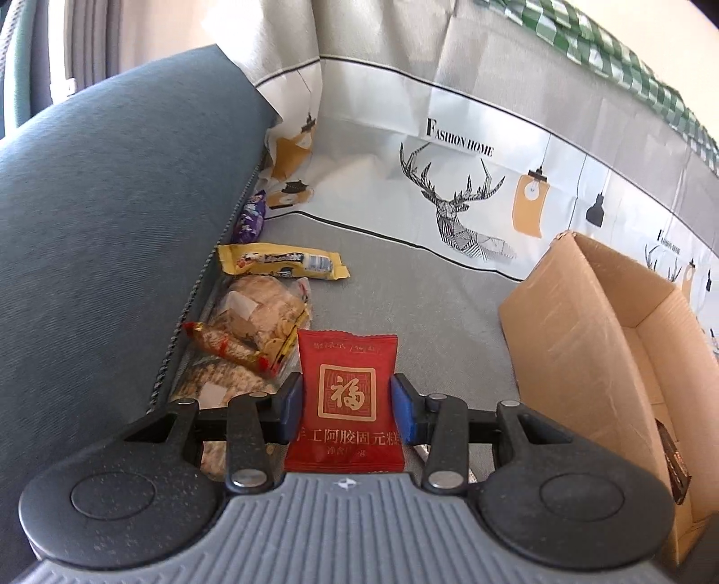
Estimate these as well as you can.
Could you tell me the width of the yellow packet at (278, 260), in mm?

approximately 29 millimeters

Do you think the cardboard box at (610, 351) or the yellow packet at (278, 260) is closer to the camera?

the cardboard box

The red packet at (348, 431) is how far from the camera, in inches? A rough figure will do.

approximately 6 inches

